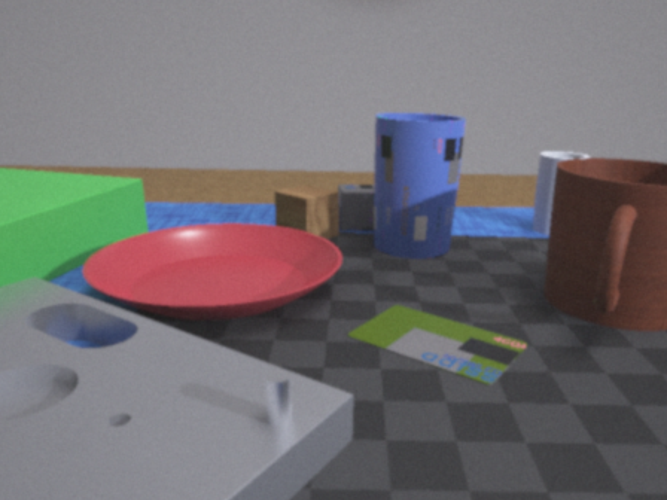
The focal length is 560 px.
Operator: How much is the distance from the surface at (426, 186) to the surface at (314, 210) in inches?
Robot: 3.9
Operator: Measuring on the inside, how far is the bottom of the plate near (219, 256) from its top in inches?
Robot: 0.7
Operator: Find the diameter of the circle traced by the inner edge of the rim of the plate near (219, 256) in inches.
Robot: 6.1
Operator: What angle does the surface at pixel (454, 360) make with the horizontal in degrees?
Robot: 0
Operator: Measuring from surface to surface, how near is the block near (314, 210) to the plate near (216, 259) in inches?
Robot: 1.2
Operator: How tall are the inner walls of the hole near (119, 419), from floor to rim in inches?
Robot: 0.2
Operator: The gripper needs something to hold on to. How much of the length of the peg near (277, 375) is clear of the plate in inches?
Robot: 0.7
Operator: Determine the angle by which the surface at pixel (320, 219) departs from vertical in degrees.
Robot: 0
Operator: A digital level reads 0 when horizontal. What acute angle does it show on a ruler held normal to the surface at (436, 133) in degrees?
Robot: 0
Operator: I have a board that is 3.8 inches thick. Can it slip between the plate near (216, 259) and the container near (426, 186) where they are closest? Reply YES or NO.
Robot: NO
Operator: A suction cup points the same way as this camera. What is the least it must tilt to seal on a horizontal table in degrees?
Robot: 72
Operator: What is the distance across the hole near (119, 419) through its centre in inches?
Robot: 0.3
